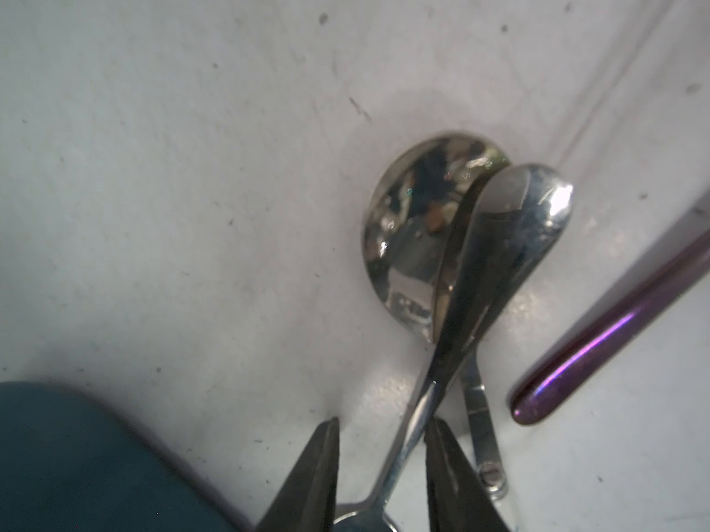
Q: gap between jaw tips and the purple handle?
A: I'd put it at 58 mm.
